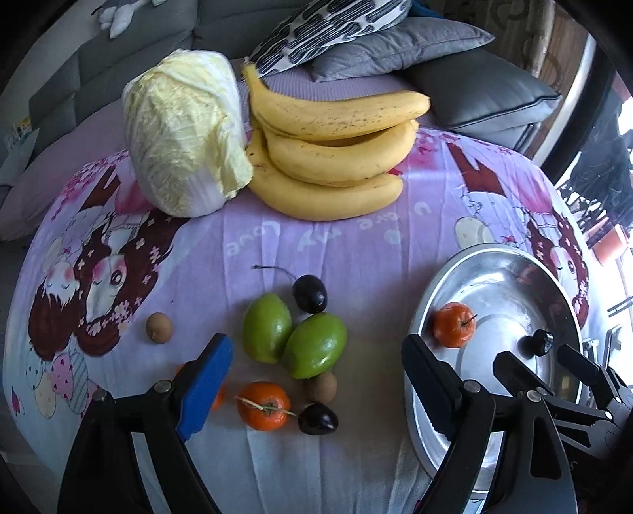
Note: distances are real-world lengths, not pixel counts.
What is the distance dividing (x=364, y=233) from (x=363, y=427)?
0.562ft

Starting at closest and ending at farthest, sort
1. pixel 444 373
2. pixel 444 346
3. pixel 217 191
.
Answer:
pixel 444 373 → pixel 444 346 → pixel 217 191

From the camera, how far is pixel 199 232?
22.8cm

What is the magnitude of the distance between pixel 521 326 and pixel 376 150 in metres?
0.235

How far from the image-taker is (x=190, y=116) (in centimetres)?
12.2

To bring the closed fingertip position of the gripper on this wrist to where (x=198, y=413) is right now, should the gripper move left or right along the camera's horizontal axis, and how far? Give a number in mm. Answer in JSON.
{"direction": "left", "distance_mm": 41}

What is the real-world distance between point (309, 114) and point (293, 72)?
0.379 m

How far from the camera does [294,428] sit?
0.152m

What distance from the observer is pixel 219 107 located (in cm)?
13.4

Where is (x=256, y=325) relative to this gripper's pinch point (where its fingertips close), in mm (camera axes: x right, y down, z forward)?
(-40, 2, 31)

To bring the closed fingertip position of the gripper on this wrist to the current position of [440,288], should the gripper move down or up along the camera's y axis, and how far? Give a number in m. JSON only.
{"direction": "up", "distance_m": 0.022}

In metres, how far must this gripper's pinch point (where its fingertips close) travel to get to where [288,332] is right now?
0.041

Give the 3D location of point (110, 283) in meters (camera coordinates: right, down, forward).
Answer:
(-0.232, 0.013, 0.202)

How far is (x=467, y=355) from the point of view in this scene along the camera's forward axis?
0.574 feet

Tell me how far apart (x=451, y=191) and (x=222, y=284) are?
0.925ft

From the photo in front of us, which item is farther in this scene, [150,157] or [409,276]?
[409,276]

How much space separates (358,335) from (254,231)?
0.439ft

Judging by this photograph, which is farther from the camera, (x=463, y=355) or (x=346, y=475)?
(x=463, y=355)

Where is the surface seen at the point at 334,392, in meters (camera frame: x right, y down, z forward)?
(0.013, 0.085, 0.157)

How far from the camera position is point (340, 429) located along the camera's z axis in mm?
152

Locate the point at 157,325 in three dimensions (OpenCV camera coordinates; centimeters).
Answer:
(-13.2, 4.4, 16.7)

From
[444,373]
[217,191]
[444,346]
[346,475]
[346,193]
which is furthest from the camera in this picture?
[346,193]

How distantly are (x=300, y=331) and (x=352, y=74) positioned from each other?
502mm

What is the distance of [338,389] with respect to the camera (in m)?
0.166

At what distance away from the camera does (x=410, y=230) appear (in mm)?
226

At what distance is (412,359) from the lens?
0.321 feet
